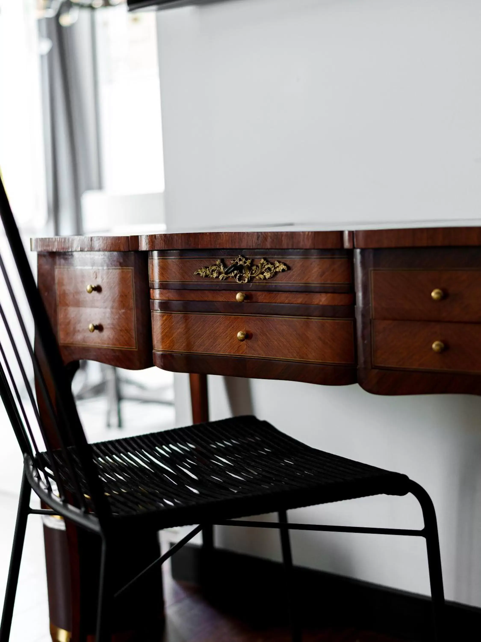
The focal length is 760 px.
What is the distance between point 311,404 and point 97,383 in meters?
2.10

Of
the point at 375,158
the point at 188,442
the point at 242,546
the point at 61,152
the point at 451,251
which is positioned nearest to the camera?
the point at 451,251

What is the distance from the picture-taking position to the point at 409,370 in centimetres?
103

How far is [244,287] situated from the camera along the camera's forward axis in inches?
45.4

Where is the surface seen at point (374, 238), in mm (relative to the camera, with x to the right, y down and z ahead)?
(178, -110, 1009)

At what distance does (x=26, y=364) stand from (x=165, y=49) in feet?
6.00

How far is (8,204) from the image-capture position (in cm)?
88

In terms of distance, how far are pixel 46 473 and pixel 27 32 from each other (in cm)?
277

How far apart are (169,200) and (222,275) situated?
596 mm

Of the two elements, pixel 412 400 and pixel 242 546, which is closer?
pixel 412 400

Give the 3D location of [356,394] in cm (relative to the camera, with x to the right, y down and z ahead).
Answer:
(23, 15, 152)

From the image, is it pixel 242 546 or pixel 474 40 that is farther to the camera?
pixel 242 546

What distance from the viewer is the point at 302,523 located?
1.62 m

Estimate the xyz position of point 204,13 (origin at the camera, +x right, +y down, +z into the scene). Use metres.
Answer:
(-0.08, -0.65, 1.61)

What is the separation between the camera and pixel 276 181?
5.15 ft

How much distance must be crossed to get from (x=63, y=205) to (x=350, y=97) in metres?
2.20

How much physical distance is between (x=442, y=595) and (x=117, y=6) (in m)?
2.79

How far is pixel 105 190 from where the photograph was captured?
3521mm

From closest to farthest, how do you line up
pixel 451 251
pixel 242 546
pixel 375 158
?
1. pixel 451 251
2. pixel 375 158
3. pixel 242 546

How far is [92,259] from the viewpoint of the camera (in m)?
1.32

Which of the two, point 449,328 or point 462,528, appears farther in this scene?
point 462,528

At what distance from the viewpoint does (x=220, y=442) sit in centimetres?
121

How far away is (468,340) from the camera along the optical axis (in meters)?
0.98
